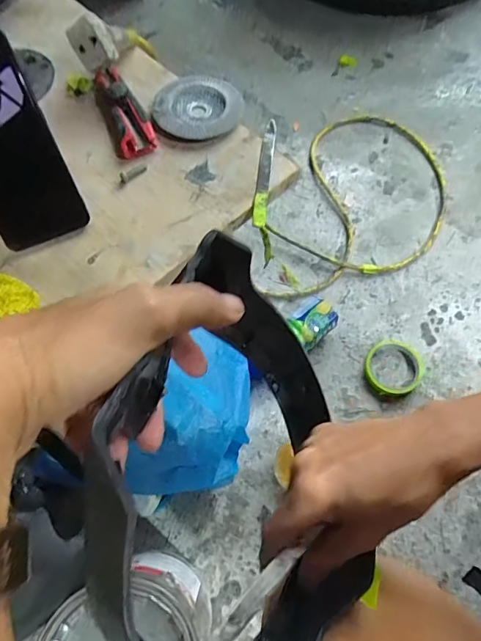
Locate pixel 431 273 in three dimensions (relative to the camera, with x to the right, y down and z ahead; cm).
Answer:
(34.4, -8.4, 80.7)

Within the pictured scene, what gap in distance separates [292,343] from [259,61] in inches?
38.49

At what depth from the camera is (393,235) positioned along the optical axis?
2.780ft

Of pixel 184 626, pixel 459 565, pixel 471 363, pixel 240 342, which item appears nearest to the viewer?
pixel 240 342

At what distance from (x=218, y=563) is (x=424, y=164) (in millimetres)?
817

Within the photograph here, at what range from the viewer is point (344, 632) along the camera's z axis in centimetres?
28.8

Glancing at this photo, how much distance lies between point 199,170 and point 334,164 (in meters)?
0.554

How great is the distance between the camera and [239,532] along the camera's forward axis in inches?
25.89

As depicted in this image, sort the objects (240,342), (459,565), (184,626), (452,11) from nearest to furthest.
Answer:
(240,342) → (184,626) → (459,565) → (452,11)

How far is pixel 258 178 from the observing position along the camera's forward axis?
44.9 cm

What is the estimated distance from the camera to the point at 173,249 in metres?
0.415

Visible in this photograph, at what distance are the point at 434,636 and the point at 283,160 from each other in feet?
1.380

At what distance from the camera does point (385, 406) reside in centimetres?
72.2

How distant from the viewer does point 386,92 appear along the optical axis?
3.269ft

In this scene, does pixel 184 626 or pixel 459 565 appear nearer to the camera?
pixel 184 626

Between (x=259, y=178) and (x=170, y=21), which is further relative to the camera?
(x=170, y=21)

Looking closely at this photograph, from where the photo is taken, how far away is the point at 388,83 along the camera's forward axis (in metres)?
1.014

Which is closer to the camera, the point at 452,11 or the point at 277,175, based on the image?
the point at 277,175

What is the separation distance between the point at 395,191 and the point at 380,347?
33.1cm

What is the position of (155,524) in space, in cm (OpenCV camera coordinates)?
(-12.7, 30.6, 67.4)

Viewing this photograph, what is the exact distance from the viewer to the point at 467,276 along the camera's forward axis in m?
0.802

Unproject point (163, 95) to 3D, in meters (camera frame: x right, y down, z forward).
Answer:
(-0.082, -0.241, 0.481)

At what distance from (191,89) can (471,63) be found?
0.847 m
